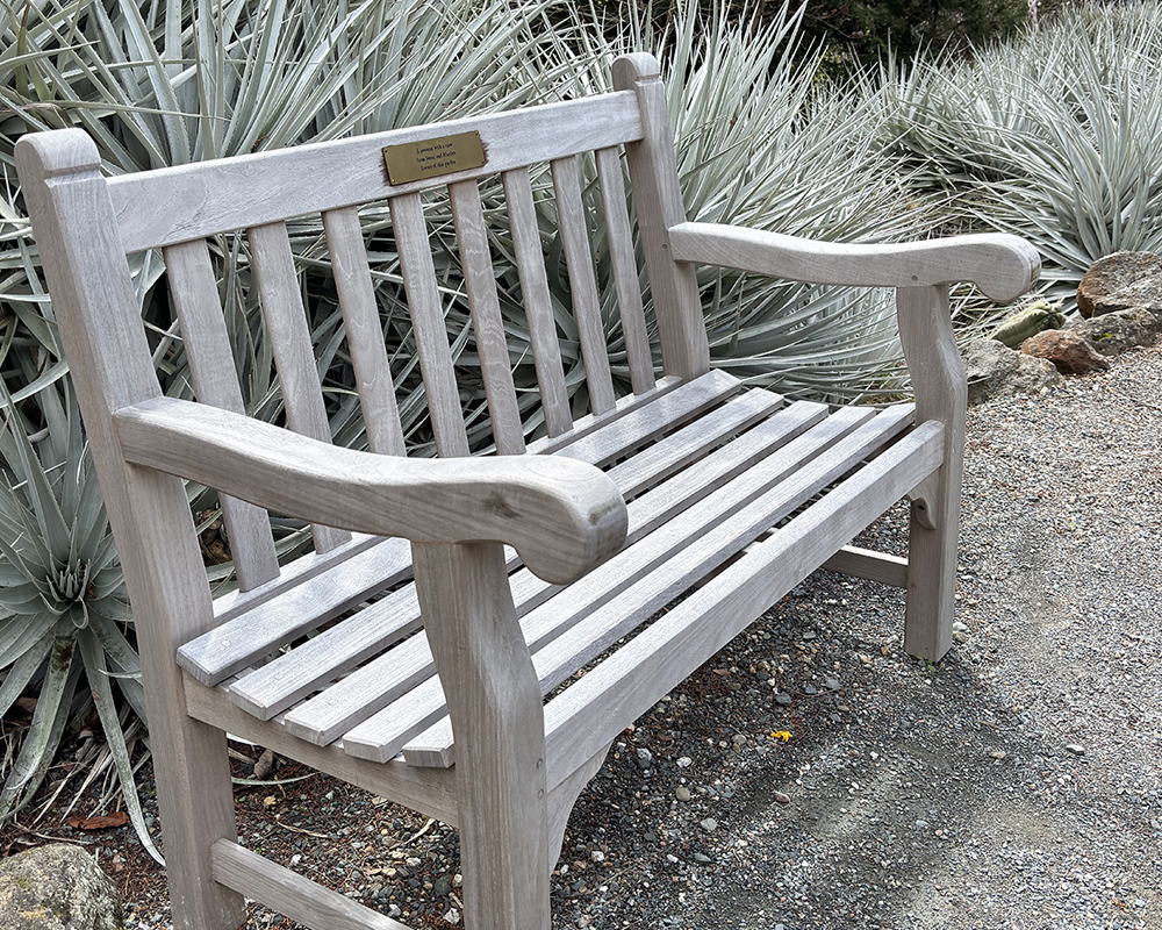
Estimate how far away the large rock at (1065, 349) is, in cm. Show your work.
Opposite edges: (1035, 334), (1104, 370)
Physical span ≈ 26.5 cm
Span in the image = sqrt((1104 - 1035)^2 + (370 - 334)^2) = 78 px
Focal length ≈ 1130 px
Distance from the camera = focal length * physical span / span in the image = 1130 * 26.5 / 78 = 383.9 cm
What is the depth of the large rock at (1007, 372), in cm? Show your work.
Opposite edges: (967, 396), (1061, 376)
Physical span ≈ 31.3 cm
Span in the image = sqrt((1061 - 967)^2 + (396 - 376)^2) = 96 px
Distance from the camera = focal length * physical span / span in the image = 1130 * 31.3 / 96 = 368.4 cm
